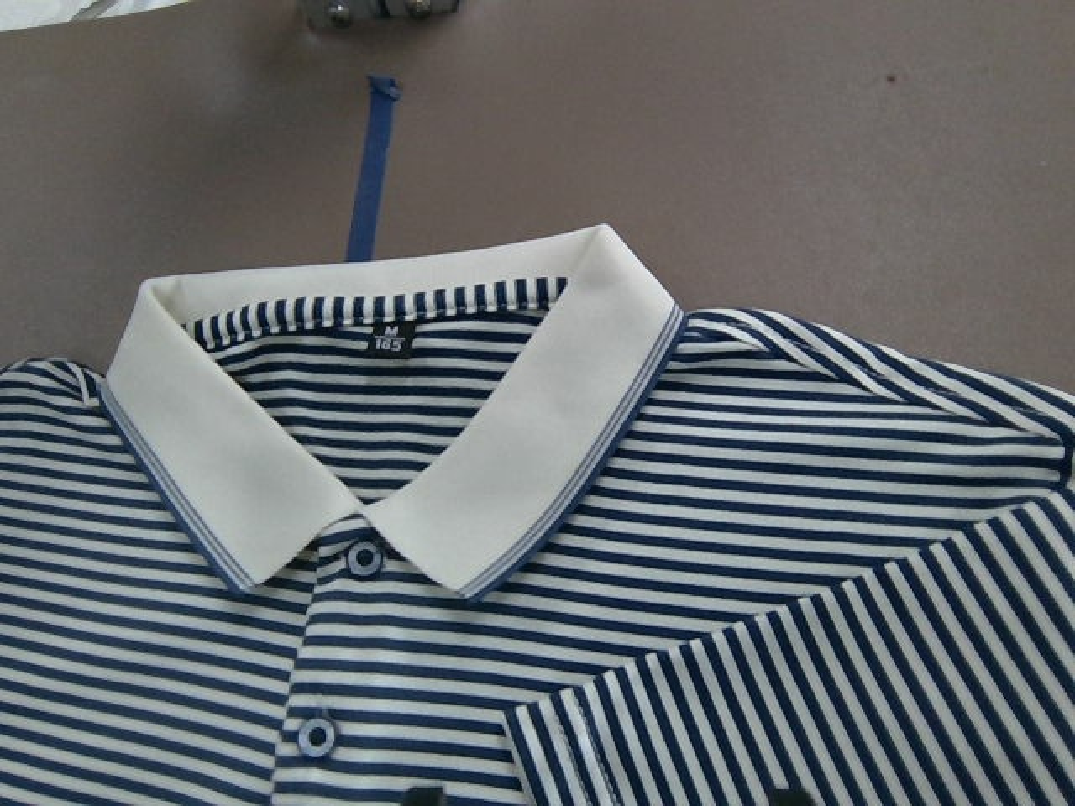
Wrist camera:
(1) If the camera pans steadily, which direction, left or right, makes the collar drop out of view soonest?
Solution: right
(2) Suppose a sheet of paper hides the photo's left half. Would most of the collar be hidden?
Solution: yes
